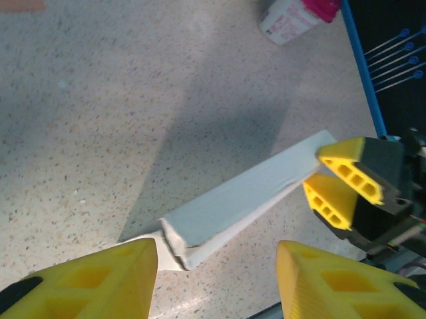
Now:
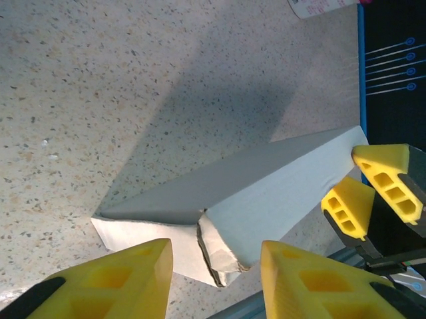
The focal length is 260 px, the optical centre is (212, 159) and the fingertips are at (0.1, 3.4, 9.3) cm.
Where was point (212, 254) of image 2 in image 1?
[174, 245]
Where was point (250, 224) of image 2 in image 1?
[200, 221]
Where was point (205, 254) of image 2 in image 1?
[171, 247]
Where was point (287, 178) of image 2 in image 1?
[238, 185]
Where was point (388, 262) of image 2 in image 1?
[379, 247]
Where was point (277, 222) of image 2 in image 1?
[225, 216]
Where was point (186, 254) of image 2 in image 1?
[161, 250]
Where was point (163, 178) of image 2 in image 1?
[171, 205]
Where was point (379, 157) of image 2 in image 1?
[337, 152]
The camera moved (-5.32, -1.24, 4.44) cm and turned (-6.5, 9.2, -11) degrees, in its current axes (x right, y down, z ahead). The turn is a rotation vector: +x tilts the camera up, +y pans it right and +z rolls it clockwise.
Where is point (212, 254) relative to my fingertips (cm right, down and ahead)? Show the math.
Match in image 1: (174, 245)
Lens distortion: small
Corrected for the turn = (174, 245) rotated by (6.5, -9.2, 11) degrees = (119, 203)
Shift in x = 119 - 212 = -93 px
Pixels from centre = 119 - 212 = -93 px
Depth = (focal length · move right - pixels from centre · move ahead) / shift = (260 · (-5.32) - (-93) · 4.44) / (-93) = (-1383.2 - (-412.92)) / (-93) = -970.28 / (-93) = 10.4 cm
Right of the camera = (x - centre x) · depth / focal length = (212 - 212) · 10.4 / 260 = 0.0 cm
Down from the camera = (y - centre y) · depth / focal length = (254 - 159) · 10.4 / 260 = 3.8 cm
Offset = (right, down, depth) - fingertips = (0.0, 3.8, 10.4) - (0.1, 3.4, 9.3) = (-0.1, 0.4, 1.1) cm
If I closed now, would that point be between the fingertips? maybe
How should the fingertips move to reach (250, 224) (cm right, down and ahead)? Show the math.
Match in image 1: (200, 221)
Lens distortion: small
Corrected for the turn = (200, 221) rotated by (6.5, -9.2, 11) degrees = (149, 184)
Shift in x = 149 - 250 = -101 px
Pixels from centre = 149 - 212 = -63 px
Depth = (focal length · move right - pixels from centre · move ahead) / shift = (260 · (-5.32) - (-63) · 4.44) / (-101) = (-1383.2 - (-279.72)) / (-101) = -1103.48 / (-101) = 10.9 cm
Right of the camera = (x - centre x) · depth / focal length = (250 - 212) · 10.9 / 260 = 1.6 cm
Down from the camera = (y - centre y) · depth / focal length = (224 - 159) · 10.9 / 260 = 2.7 cm
Offset = (right, down, depth) - fingertips = (1.6, 2.7, 10.9) - (0.1, 3.4, 9.3) = (1.5, -0.7, 1.6) cm
If I closed now, would that point be between the fingertips? no
